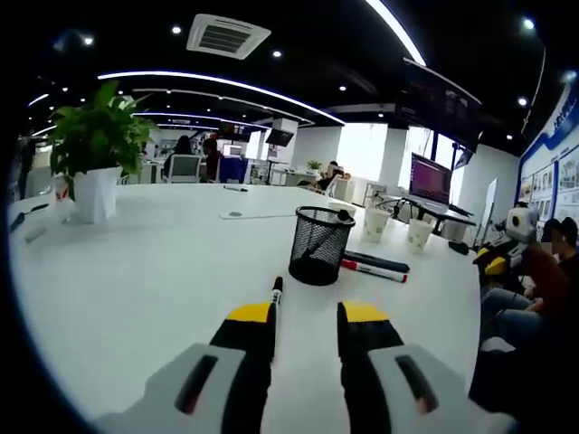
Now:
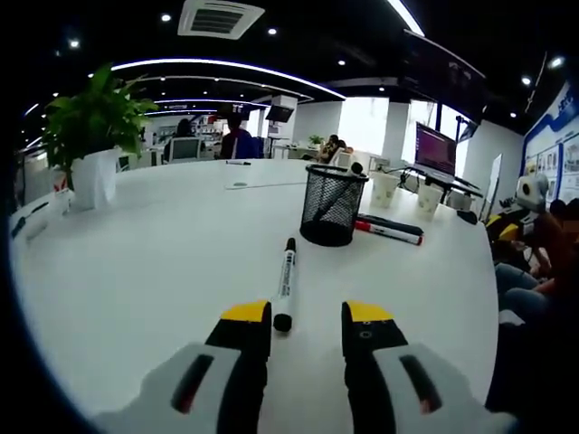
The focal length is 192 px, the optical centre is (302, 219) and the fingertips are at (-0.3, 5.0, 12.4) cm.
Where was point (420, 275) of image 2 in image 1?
[400, 313]
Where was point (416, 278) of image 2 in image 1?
[396, 316]
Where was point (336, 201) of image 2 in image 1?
[322, 242]
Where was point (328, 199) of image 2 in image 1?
[315, 241]
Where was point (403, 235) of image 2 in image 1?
[389, 273]
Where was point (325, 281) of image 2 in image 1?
[308, 319]
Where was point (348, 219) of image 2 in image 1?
[334, 260]
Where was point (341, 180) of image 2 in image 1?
[327, 226]
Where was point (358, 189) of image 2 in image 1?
[344, 233]
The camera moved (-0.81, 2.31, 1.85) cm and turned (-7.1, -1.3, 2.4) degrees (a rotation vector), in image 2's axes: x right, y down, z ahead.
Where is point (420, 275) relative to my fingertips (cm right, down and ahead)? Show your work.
Match in image 1: (400, 313)
Lens distortion: too large to triangulate
Depth ≈ 21.1 cm
Right of the camera ≈ 15.6 cm
Down from the camera ≈ 7.4 cm
Offset = (right, down, depth) − fingertips = (15.6, 7.4, 21.1) − (-0.3, 5.0, 12.4) = (15.9, 2.4, 8.7) cm
Between the fingers? no
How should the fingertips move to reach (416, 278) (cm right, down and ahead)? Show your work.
Match in image 1: (396, 316)
Lens distortion: significant, but it mostly cancels in the depth
With the camera's turn undone = (396, 316) rotated by (7.1, 1.3, -2.4) degrees = (400, 285)
Parallax in x = 400 − 416 = -16 px
Pixels from centre = 400 − 302 = 98 px
Depth = (focal length × move right − pixels from centre × move ahead) / parallax = (192 × (-0.81) − 98 × 1.85) / (-16) = (-155.52 − 181.3) / (-16) = -336.82 / (-16) = 21.1 cm
Right of the camera ≈ 15.0 cm
Down from the camera ≈ 7.7 cm
Offset = (right, down, depth) − fingertips = (15.0, 7.7, 21.1) − (-0.3, 5.0, 12.4) = (15.3, 2.7, 8.7) cm
Between the fingers? no
